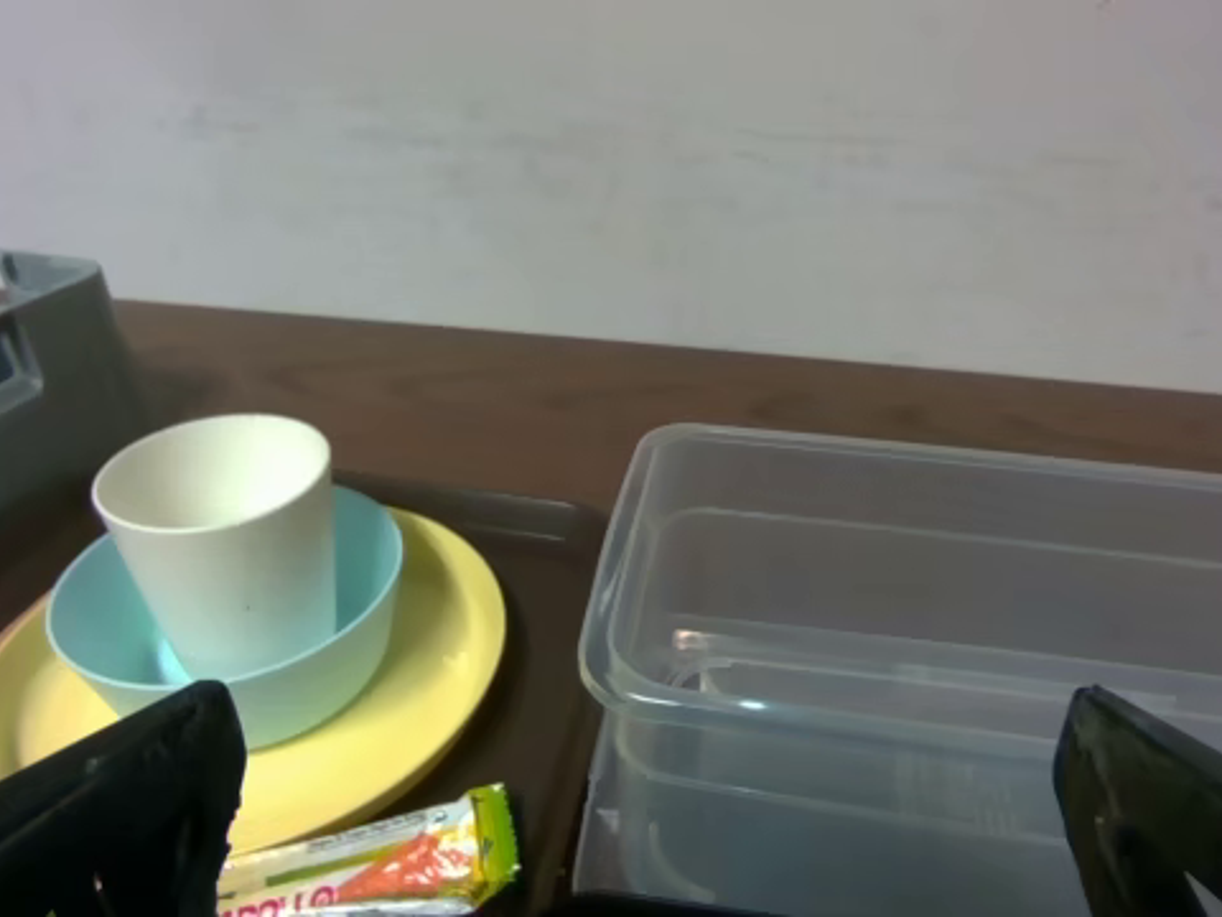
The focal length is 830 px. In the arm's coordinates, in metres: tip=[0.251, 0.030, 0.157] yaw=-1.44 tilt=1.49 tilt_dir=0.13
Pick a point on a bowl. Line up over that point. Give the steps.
Bowl: pixel (105, 638)
Spot straight below the gripper: below the image
Error right in the image: about -0.188 m
Error up in the image: about 0.154 m
Image right, in the arm's axes = (cos(yaw), sin(yaw)) = (cos(-1.44), sin(-1.44)) = (0.130, -0.991)
Image up, in the arm's axes = (-sin(yaw), cos(yaw)) = (0.991, 0.130)
Move = error right * image right + error up * image up = -0.188 * (0.130, -0.991) + 0.154 * (0.991, 0.130) = (0.128, 0.206) m
New position = tip + move = (0.251, 0.030) + (0.128, 0.206) = (0.379, 0.236) m
Distance to move = sqrt(0.128^2 + 0.206^2) = 0.243 m
Lined up before the move (within 0.02 m)? 0.243 >= 0.02, so no
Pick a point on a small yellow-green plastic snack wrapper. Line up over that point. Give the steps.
Small yellow-green plastic snack wrapper: pixel (423, 864)
Spot straight below the gripper: below the image
Error right in the image: about -0.063 m
Error up in the image: about 0.086 m
Image right, in the arm's axes = (cos(yaw), sin(yaw)) = (cos(-1.44), sin(-1.44)) = (0.130, -0.991)
Image up, in the arm's axes = (-sin(yaw), cos(yaw)) = (0.991, 0.130)
Move = error right * image right + error up * image up = -0.063 * (0.130, -0.991) + 0.086 * (0.991, 0.130) = (0.077, 0.074) m
New position = tip + move = (0.251, 0.030) + (0.077, 0.074) = (0.328, 0.104) m
Distance to move = sqrt(0.077^2 + 0.074^2) = 0.107 m
Lined up before the move (within 0.02 m)? 0.107 >= 0.02, so no
